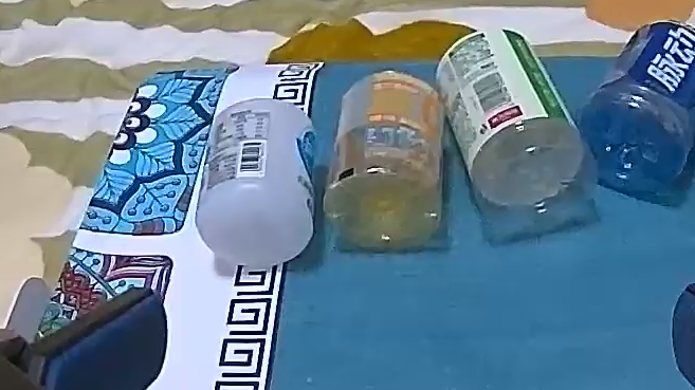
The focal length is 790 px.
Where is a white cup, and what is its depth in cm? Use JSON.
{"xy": [258, 181], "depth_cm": 38.2}
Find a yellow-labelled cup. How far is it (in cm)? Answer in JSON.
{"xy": [385, 162], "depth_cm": 38.6}
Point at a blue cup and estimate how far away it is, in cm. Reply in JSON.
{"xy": [653, 112], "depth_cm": 39.8}
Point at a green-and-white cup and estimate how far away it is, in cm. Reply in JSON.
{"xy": [515, 117], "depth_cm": 39.6}
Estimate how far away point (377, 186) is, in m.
0.386
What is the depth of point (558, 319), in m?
0.376
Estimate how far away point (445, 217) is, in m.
0.432
